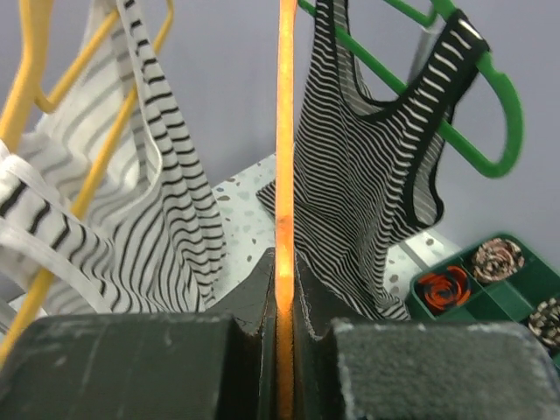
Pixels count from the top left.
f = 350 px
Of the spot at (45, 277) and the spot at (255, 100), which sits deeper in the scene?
the spot at (255, 100)

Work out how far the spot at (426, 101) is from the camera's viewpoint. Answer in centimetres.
roughly 30.0 cm

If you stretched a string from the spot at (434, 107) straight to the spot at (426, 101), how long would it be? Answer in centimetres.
roughly 0.8 cm

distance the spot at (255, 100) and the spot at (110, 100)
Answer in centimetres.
roughly 43.2 cm

